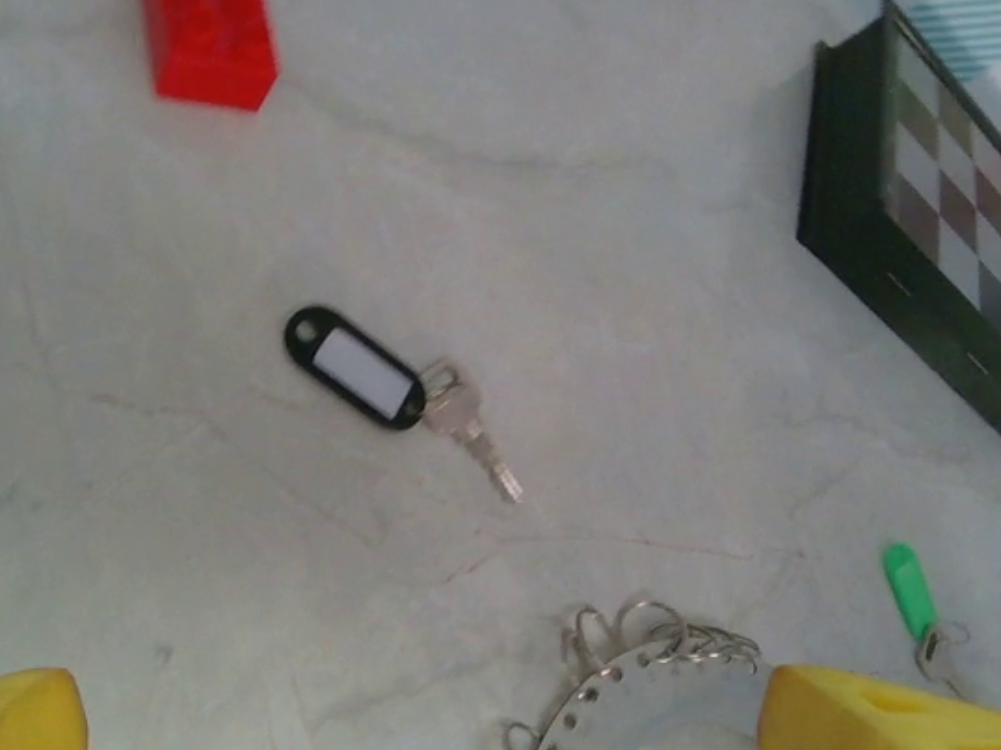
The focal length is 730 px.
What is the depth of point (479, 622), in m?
0.221
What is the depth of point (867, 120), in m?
0.390
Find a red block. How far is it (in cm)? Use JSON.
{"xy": [213, 53], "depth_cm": 20.2}
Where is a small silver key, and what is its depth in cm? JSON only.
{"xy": [453, 397], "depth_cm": 23.6}
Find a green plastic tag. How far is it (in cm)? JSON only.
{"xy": [903, 568], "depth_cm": 34.7}
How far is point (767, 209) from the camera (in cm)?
37.7
